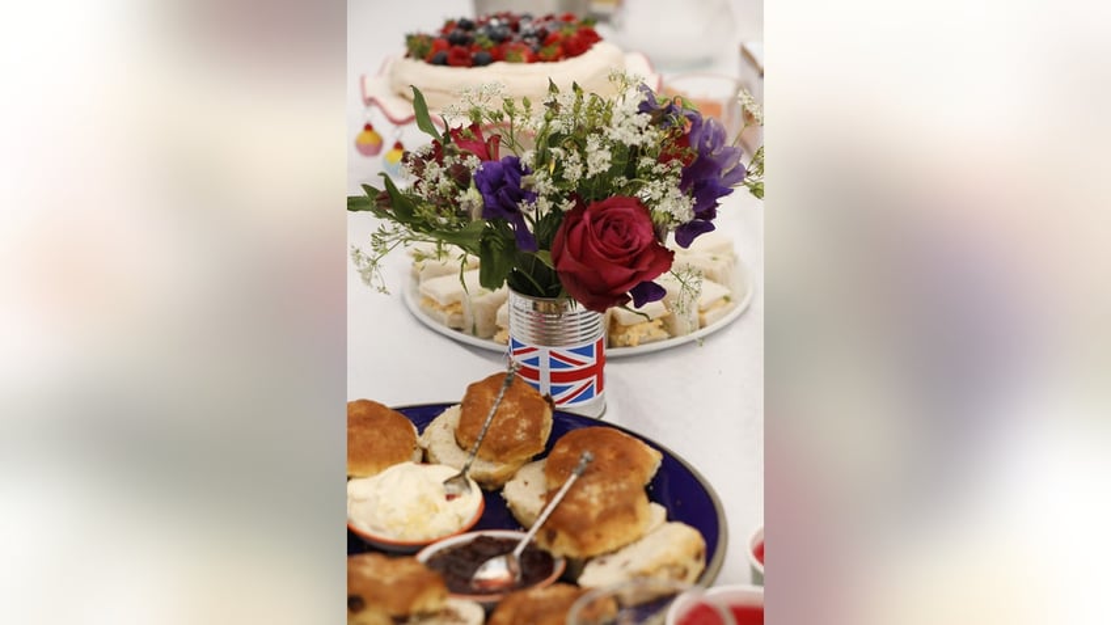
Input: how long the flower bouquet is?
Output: 29 centimetres
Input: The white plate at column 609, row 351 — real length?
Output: 28 centimetres
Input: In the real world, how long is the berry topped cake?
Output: 26 centimetres
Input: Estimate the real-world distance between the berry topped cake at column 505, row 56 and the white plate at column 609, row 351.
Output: 71 centimetres
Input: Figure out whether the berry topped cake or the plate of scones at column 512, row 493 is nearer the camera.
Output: the plate of scones
